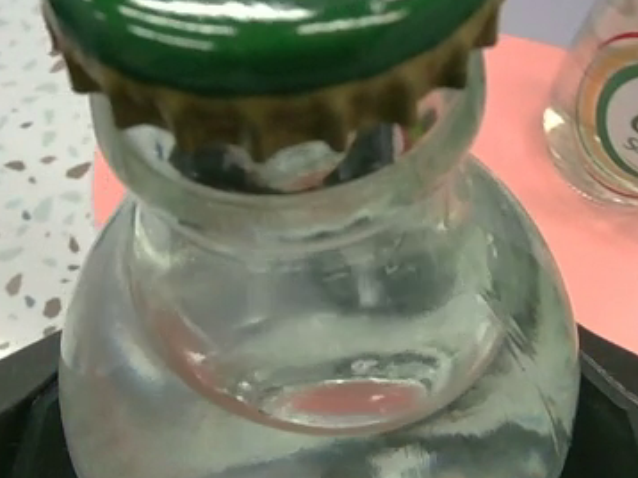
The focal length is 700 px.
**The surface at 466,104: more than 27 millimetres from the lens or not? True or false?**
True.

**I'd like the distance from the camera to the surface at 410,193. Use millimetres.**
68 millimetres.

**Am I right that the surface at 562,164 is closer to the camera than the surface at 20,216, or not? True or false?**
True.

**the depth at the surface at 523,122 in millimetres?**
278 millimetres.

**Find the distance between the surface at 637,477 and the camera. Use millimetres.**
71 millimetres.

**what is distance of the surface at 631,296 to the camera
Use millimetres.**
244 millimetres.

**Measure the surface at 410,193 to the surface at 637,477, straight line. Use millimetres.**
37 millimetres.

